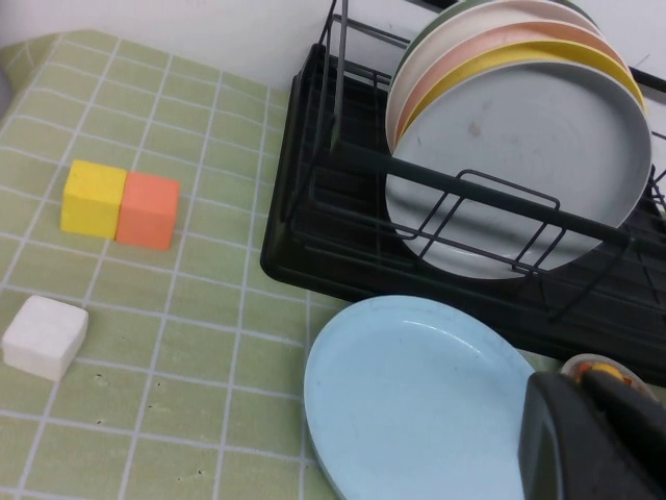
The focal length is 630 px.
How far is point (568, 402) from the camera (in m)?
0.096
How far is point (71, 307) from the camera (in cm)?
38.0
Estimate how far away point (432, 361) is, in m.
0.480
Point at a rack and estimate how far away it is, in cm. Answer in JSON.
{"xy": [331, 240], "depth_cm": 49.9}
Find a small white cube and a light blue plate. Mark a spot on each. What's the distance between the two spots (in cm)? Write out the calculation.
Small white cube: at (45, 335), depth: about 36.4 cm
Light blue plate: at (414, 388), depth: about 45.7 cm
Offset across the image: about 23.0 cm
Depth offset = 45.7 - 36.4 = 9.3 cm
Distance = sqrt(offset across the image^2 + depth offset^2) = sqrt(23.0^2 + 9.3^2) = 24.8 cm
